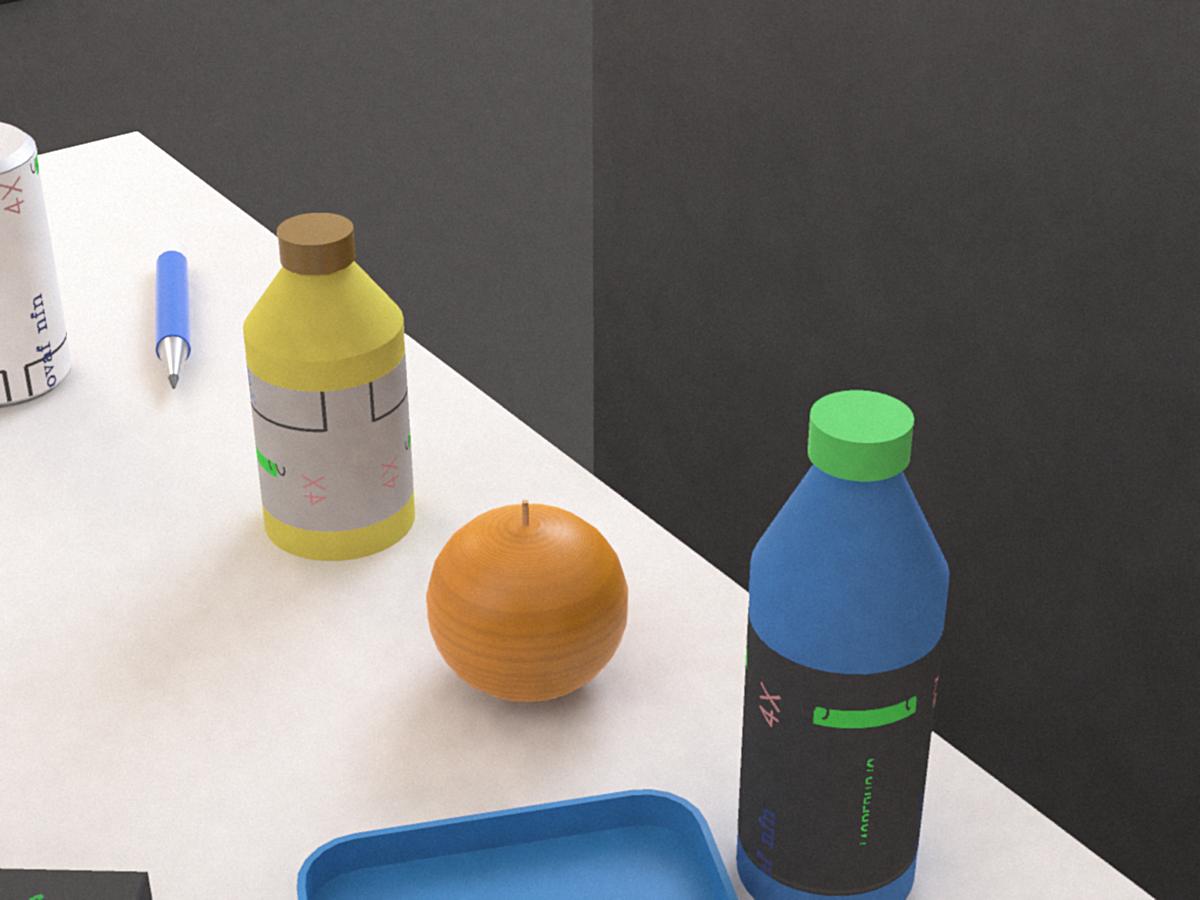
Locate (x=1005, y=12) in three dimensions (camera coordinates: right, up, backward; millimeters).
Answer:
(223, 240, -1059)

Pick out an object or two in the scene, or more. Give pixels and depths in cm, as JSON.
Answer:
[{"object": "bottle", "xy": [329, 399], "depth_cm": 76.7}]

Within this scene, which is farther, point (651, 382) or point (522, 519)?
point (651, 382)

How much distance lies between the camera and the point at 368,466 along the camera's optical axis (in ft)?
2.589

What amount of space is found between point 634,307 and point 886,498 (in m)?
0.913

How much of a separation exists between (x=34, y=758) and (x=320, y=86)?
2342 millimetres

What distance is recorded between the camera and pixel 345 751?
0.705m

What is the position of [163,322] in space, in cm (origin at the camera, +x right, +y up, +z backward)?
(-21.6, 6.3, -95.5)

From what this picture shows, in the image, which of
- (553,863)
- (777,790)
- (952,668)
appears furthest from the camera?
(952,668)

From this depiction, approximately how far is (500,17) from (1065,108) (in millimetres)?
2261

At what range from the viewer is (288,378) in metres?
0.763

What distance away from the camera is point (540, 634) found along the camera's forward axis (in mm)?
688

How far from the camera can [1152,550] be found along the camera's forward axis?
1.094m

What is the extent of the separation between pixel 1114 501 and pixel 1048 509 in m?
0.055

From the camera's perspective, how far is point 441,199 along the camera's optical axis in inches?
101.68

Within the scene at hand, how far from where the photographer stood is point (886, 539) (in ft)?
1.848

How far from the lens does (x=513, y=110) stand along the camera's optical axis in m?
2.852

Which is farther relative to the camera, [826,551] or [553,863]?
[553,863]
